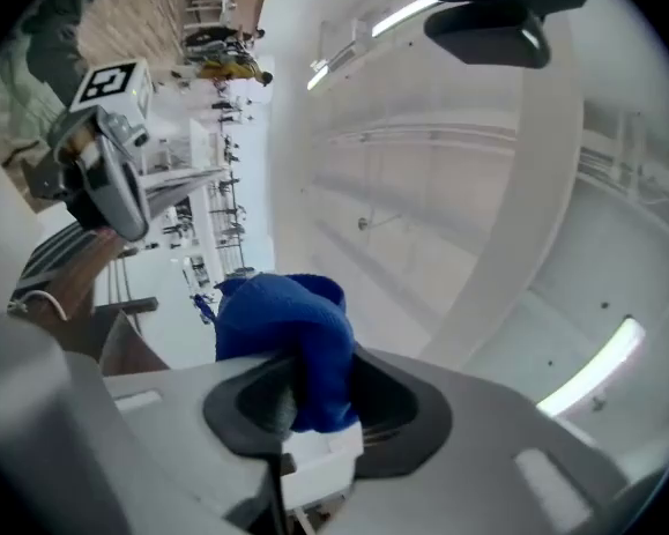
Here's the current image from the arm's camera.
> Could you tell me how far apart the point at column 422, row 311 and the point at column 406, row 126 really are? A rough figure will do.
2.9 m
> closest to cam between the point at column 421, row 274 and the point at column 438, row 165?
the point at column 438, row 165
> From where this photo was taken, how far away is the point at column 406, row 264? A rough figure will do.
2.9 m
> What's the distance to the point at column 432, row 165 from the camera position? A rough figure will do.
2.0 m
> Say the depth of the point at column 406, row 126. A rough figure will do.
2.0 m
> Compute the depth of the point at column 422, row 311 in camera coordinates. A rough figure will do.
2.7 m
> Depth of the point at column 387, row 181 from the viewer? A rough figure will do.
2.8 m
